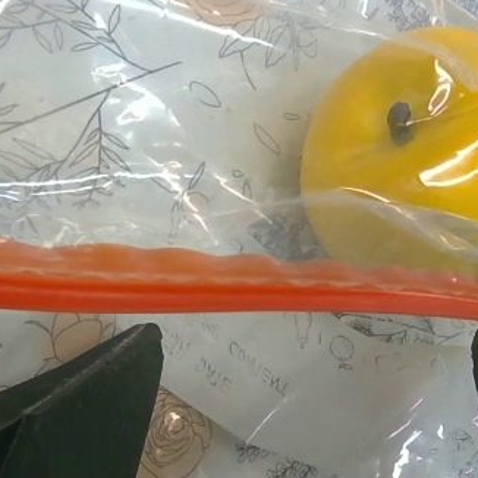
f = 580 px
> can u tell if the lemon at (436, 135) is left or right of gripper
right
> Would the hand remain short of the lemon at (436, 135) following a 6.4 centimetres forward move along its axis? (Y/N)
N
